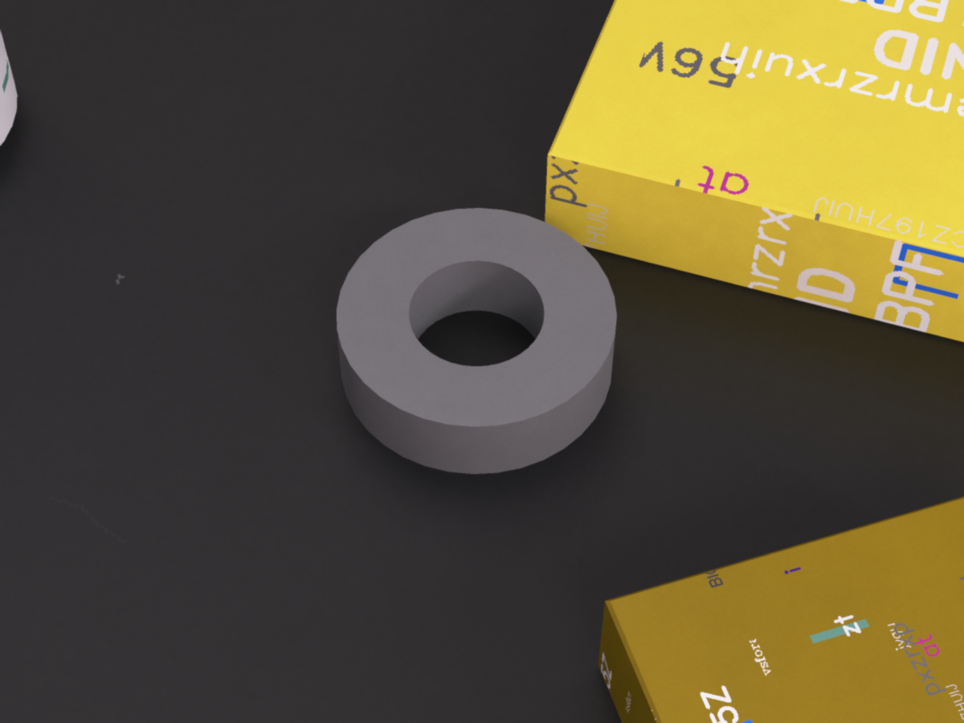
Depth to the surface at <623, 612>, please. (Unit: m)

0.387 metres

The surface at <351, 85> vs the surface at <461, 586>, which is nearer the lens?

the surface at <461, 586>

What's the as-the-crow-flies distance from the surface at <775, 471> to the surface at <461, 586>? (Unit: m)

0.079 metres

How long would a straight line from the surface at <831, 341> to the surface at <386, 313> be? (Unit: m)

0.110 metres

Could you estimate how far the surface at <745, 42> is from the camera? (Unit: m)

0.485 metres

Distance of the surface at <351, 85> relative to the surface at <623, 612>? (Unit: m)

0.195 metres

